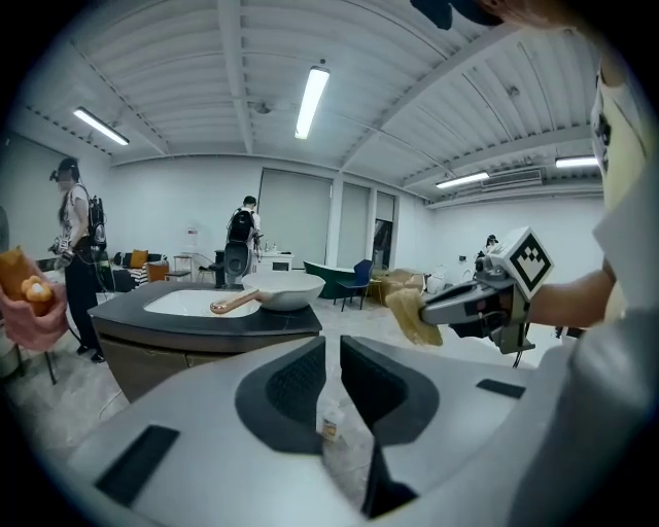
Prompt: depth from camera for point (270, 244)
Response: 3.16 m

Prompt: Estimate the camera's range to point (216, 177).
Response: 2.55 m

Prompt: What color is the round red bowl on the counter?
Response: It's white, not red.

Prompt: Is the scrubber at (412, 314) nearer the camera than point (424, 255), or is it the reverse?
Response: the scrubber at (412, 314)

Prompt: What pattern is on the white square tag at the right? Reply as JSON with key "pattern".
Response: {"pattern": "black and white checkered marker"}

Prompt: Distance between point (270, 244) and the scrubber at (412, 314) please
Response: 3.32 m

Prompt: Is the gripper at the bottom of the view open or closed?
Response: The gripper looks open, with a gap between its two jaws.

